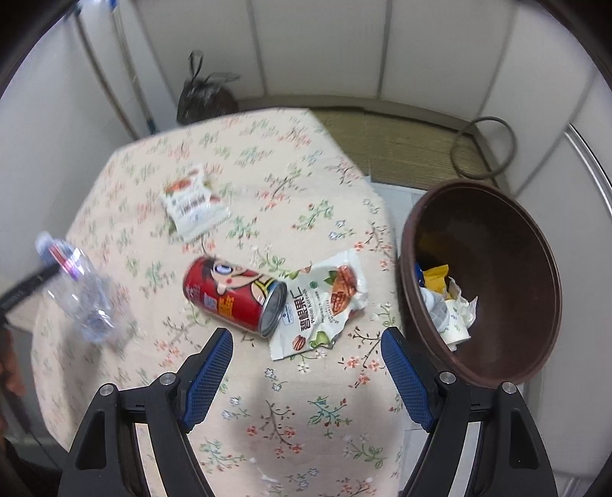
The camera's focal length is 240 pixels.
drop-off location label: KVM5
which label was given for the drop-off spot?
KVM5
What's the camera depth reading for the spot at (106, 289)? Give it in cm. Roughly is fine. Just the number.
24
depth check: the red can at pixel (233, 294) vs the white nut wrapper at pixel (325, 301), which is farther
white nut wrapper
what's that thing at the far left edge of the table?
it's a clear plastic bottle.
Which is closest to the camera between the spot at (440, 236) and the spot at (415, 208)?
spot at (415, 208)
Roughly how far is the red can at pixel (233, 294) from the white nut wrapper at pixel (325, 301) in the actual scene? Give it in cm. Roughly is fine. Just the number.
8
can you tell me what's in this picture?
a table with a floral cloth holds a red can, two white snack wrappers and a clear plastic bottle, with a dark brown bin with some trash in it on the right and black and blue gripper fingers at the bottom.
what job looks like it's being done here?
it looks like trash is being cleared off the table into a bin.
